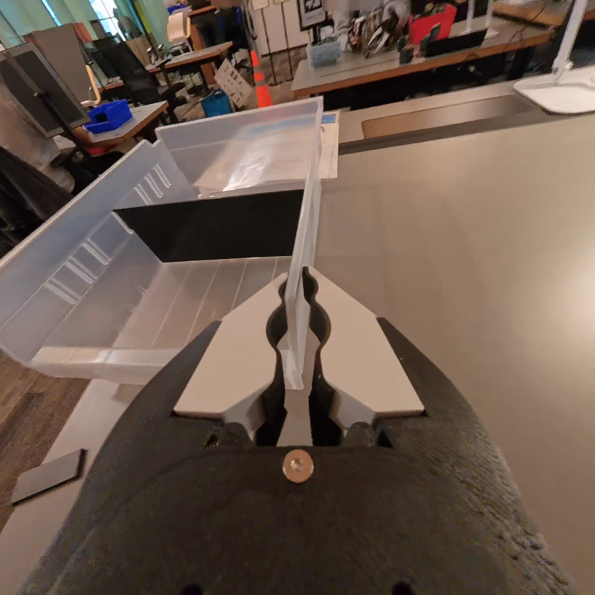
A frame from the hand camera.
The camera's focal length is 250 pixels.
Query: How far does point <588, 147> lie from the point of view of this shot? [millimeters]
Result: approximately 299 mm
Query: Give me the depth of point <494, 23>. [millimeters]
Result: approximately 1402 mm
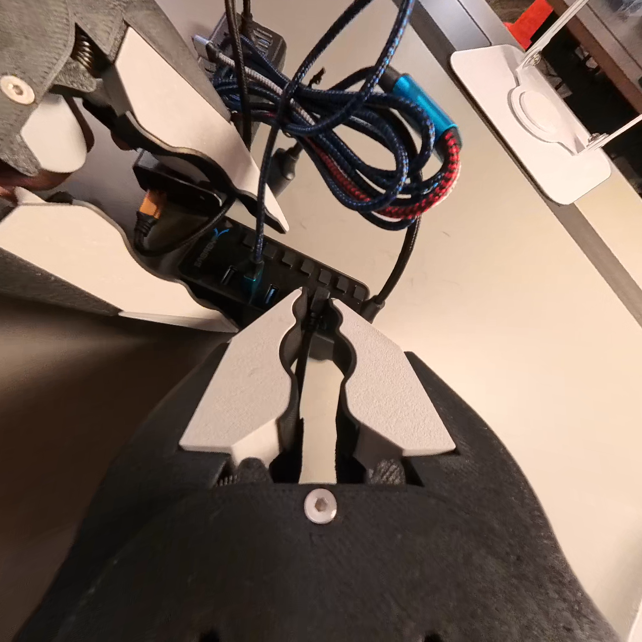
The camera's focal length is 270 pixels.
Query: How far does point <119, 496> lie from the point of view of this shot? [millimeters]
Result: approximately 55 mm
Query: Give me the depth of point <546, 151>. [millimeters]
Result: approximately 324 mm
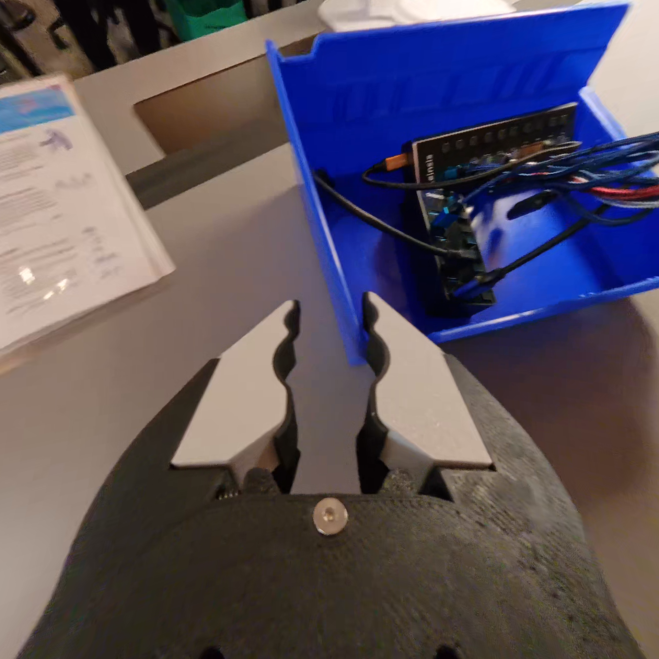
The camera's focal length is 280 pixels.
Query: How far does point <494, 481> lie from the point of view of this shot? [millimeters]
Result: approximately 59 mm
Query: Give me the depth of point <411, 127>. [millimeters]
Result: approximately 229 mm
